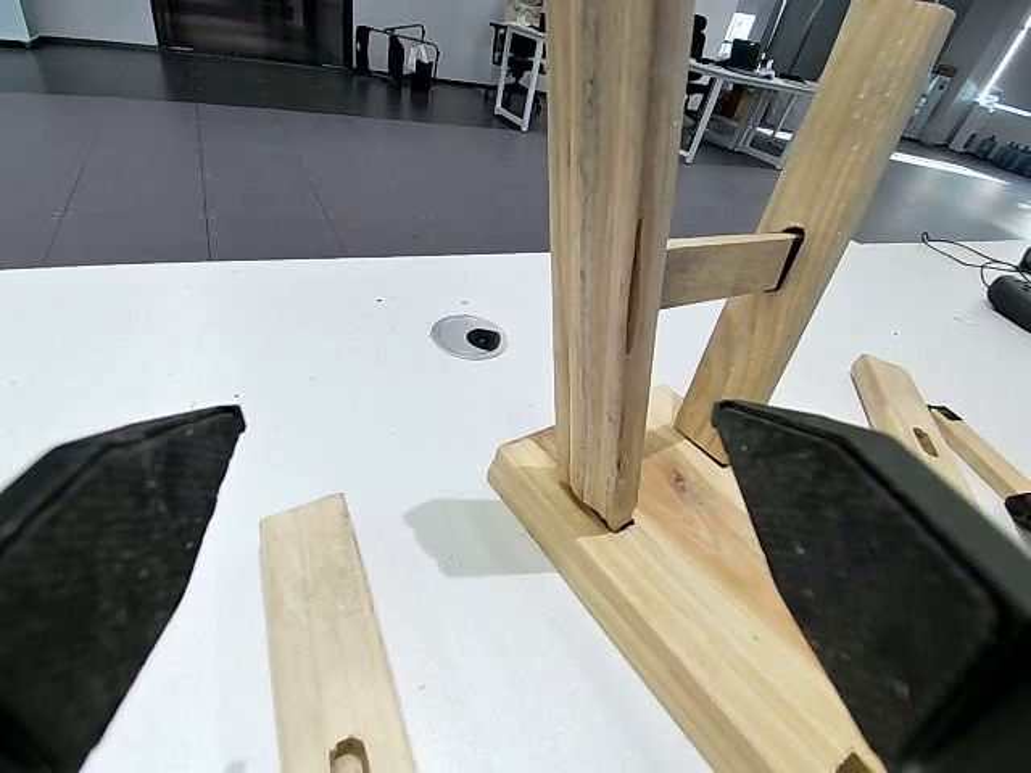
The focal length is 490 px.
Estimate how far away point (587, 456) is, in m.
0.207
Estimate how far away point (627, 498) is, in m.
0.213
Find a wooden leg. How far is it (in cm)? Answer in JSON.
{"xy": [890, 41], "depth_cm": 17.1}
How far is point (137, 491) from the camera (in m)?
0.068
